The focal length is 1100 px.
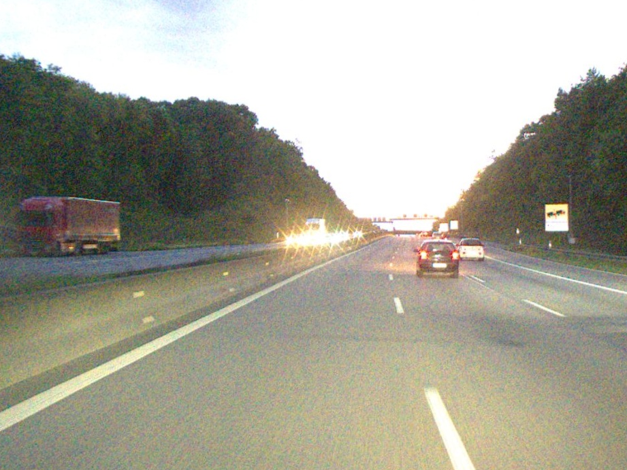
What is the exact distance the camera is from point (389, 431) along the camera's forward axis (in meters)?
8.84

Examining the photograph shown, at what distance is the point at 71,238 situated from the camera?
80.6m

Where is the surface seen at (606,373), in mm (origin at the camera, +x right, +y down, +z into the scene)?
(3462, 1563, 12776)

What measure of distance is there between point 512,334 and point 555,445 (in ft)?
32.8

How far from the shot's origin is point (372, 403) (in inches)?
409

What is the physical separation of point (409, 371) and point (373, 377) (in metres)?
0.88

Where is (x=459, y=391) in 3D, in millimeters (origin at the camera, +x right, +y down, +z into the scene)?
(1499, 1526, 11167)

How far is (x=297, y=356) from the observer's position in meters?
14.3

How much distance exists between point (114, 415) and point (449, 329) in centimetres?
1014

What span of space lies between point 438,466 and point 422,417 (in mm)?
2061

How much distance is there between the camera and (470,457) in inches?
303

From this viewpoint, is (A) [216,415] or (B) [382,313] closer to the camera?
(A) [216,415]

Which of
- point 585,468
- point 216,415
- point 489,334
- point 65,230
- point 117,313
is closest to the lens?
point 585,468

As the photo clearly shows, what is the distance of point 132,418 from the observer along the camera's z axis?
942 cm

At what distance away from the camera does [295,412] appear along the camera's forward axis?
978 cm

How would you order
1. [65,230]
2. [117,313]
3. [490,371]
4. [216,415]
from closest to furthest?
[216,415], [490,371], [117,313], [65,230]

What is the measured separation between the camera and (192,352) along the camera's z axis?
14.8 meters

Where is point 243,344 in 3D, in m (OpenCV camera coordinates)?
(-1.01, 1.51, 16.08)

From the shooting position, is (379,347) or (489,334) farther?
(489,334)

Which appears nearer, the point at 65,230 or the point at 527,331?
the point at 527,331

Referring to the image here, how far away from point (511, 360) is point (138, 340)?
5533 mm

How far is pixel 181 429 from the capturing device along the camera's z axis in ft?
29.1

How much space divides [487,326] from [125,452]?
12.3 meters
